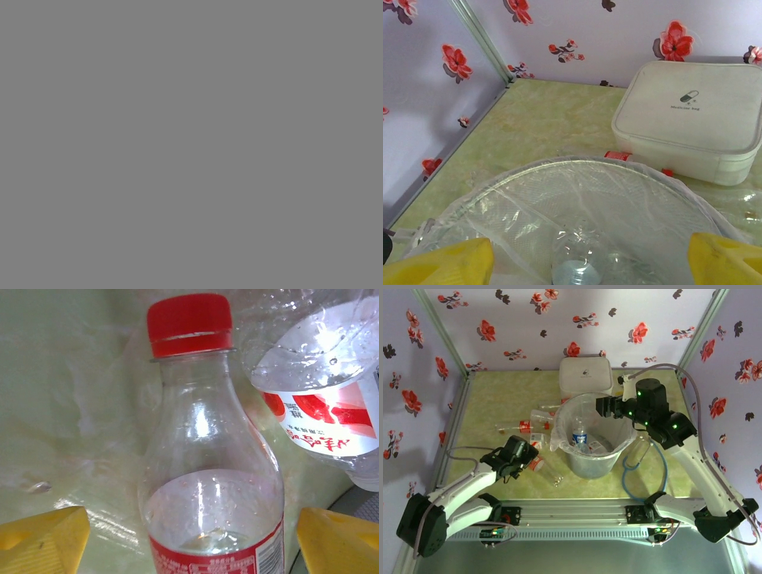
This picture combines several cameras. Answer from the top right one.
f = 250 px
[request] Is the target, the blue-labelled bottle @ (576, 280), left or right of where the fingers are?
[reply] Left
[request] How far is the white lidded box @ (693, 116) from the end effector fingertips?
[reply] ~40.9 cm
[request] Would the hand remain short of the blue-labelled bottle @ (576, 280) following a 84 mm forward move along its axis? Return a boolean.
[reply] True
